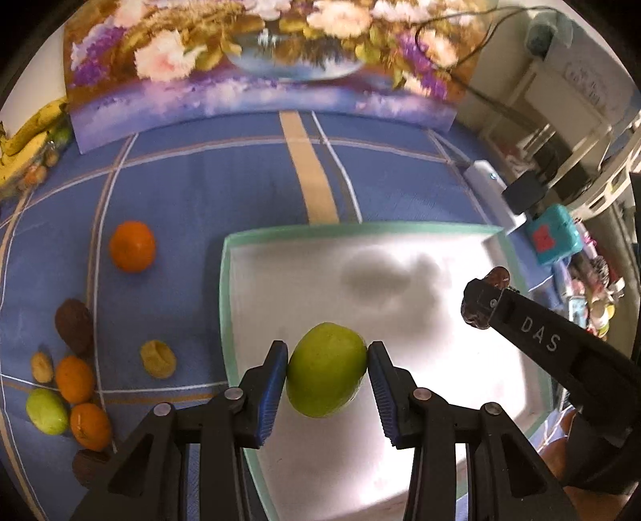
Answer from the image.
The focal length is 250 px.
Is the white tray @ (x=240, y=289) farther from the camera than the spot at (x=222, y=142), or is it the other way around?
spot at (x=222, y=142)

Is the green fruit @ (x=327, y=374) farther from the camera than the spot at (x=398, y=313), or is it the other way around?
spot at (x=398, y=313)

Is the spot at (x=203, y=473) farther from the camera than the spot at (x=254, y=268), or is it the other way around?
spot at (x=254, y=268)

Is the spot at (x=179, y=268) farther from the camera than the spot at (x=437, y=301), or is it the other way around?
spot at (x=437, y=301)

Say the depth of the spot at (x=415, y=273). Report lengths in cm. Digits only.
20.6

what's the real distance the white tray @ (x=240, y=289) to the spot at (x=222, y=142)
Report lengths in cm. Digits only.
16.8

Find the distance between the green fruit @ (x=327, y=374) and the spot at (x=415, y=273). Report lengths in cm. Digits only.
13.9

